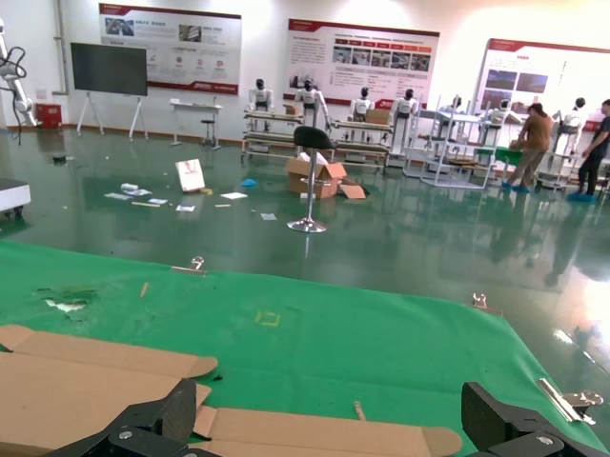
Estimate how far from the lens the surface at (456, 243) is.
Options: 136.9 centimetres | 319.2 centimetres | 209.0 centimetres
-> 319.2 centimetres
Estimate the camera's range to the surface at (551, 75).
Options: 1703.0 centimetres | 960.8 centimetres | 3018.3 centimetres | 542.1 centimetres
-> 542.1 centimetres
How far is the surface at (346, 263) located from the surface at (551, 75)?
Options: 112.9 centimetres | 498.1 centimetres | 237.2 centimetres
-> 498.1 centimetres
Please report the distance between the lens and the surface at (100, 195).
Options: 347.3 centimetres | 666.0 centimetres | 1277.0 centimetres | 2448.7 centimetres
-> 347.3 centimetres
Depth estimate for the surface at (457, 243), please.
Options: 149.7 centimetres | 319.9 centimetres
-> 319.9 centimetres
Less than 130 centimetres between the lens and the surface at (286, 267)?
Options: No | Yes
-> No
